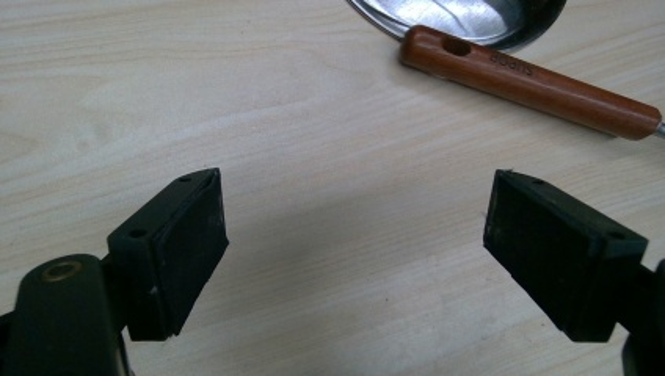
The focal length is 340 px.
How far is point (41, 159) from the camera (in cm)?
13.6
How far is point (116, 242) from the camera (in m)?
0.065
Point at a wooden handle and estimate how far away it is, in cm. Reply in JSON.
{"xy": [458, 60], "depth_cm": 15.7}
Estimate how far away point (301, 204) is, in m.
0.149
